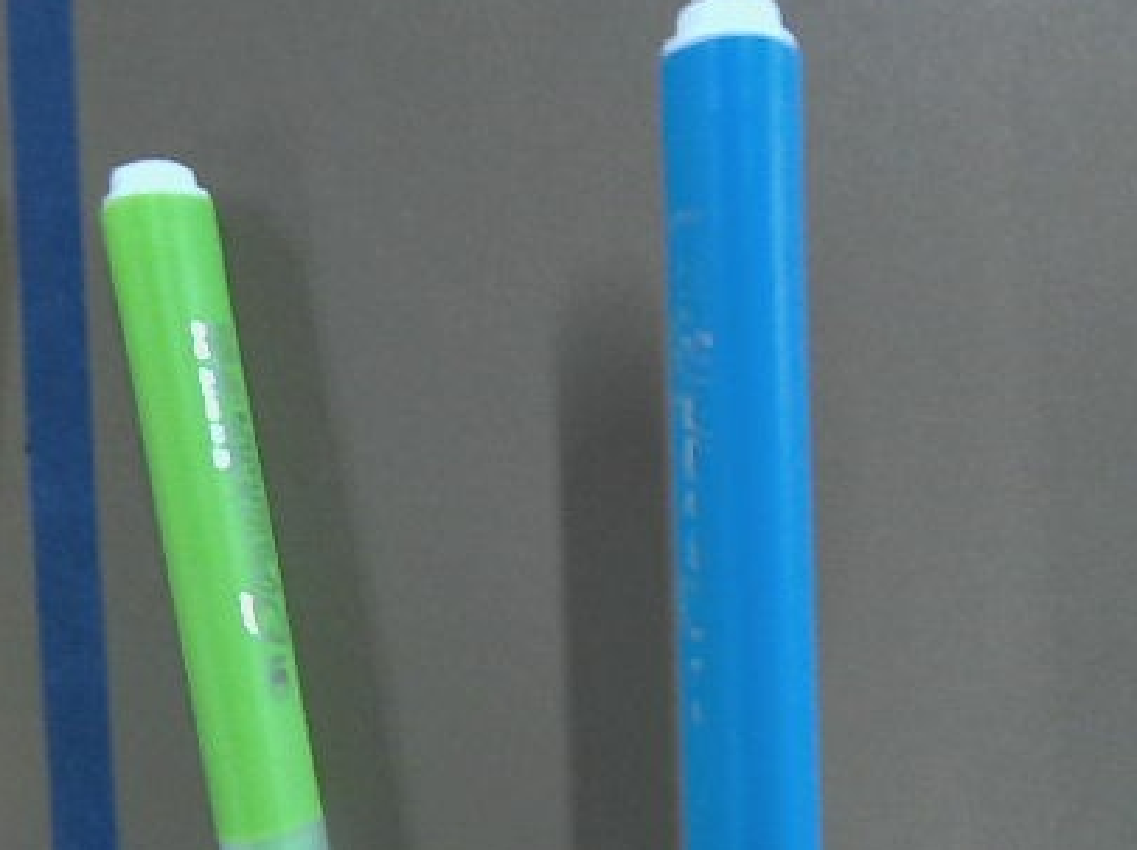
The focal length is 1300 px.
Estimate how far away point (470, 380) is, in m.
0.194
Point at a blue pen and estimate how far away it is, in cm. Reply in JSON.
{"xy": [742, 511], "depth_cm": 13.8}
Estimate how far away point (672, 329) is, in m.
0.142
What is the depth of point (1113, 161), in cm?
19.3
